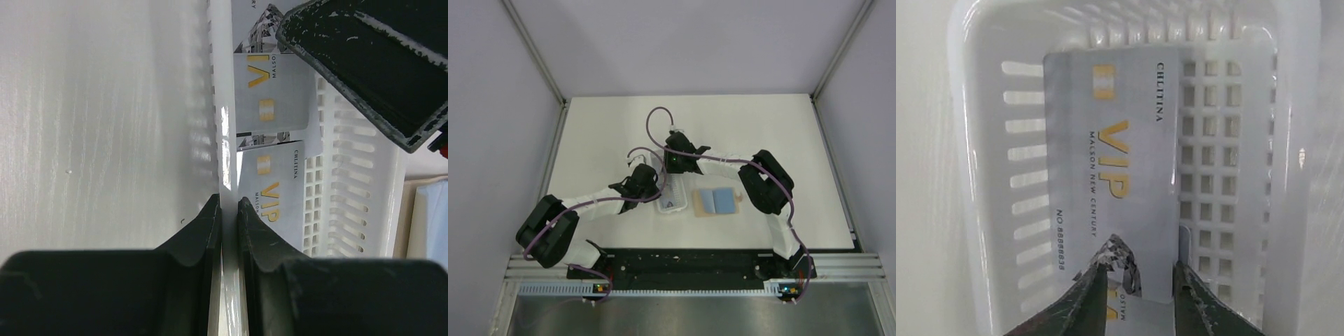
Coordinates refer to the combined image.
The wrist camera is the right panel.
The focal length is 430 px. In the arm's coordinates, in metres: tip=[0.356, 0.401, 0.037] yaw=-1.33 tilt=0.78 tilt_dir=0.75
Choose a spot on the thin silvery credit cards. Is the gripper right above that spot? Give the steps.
Thin silvery credit cards: at (1112, 170)
Where the gripper would land: (1146, 270)
Offset right in the image ≈ -0.013 m
Offset up in the image ≈ 0.035 m
Image right, in the arm's axes = (cos(yaw), sin(yaw)) = (cos(-1.33), sin(-1.33)) = (0.238, -0.971)
Image up, in the arm's axes = (-sin(yaw), cos(yaw)) = (0.971, 0.238)
Move = offset right · image right + offset up · image up = -0.013 · (0.238, -0.971) + 0.035 · (0.971, 0.238) = (0.031, 0.021) m
Target = tip + move = (0.356, 0.401) + (0.031, 0.021) = (0.387, 0.422) m
Distance to move = √(0.031² + 0.021²) = 0.037 m
Lined up (within 0.02 m)? 0.037 ≥ 0.02, so no
